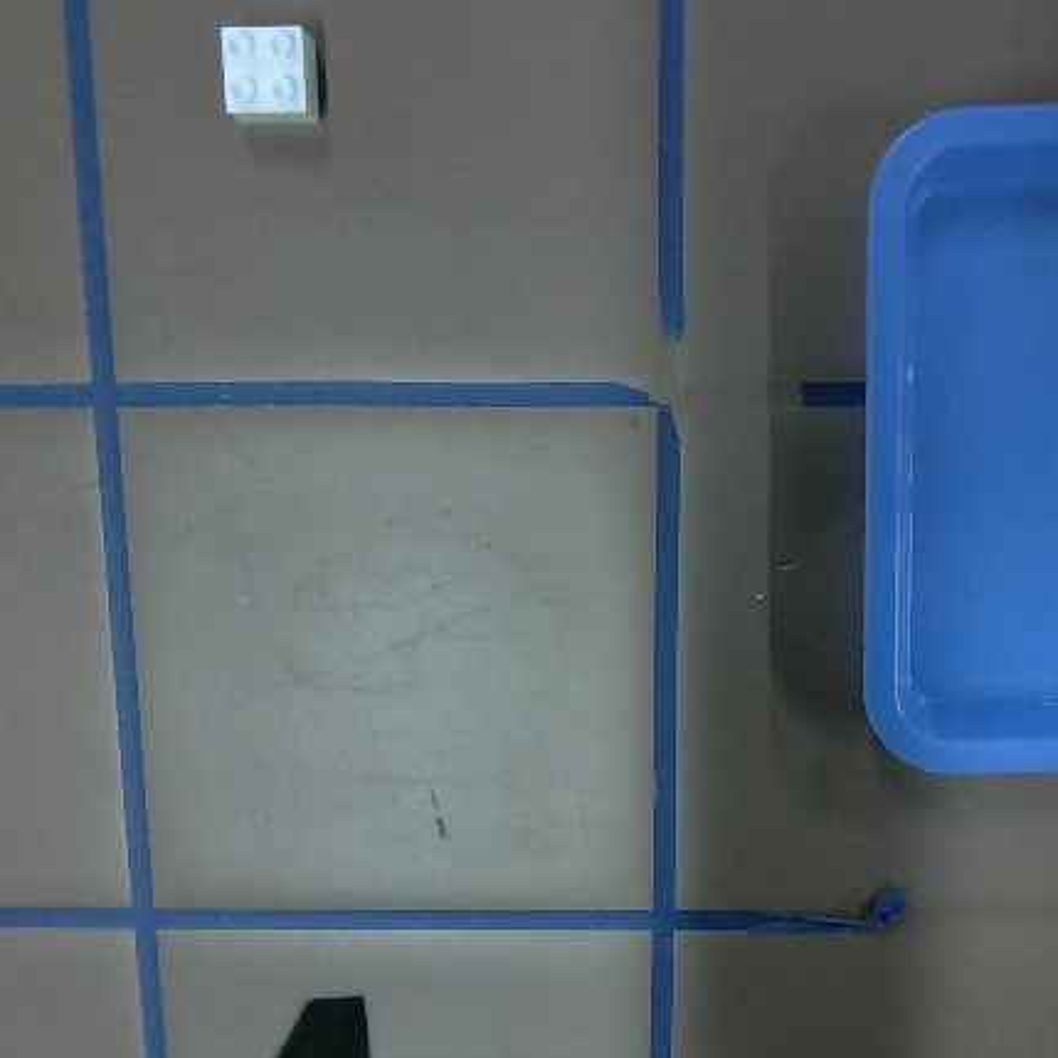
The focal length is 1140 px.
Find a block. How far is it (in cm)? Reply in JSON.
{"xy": [270, 60], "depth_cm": 44.9}
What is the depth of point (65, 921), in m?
0.531
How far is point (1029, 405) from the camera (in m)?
0.487
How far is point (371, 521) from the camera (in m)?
0.498
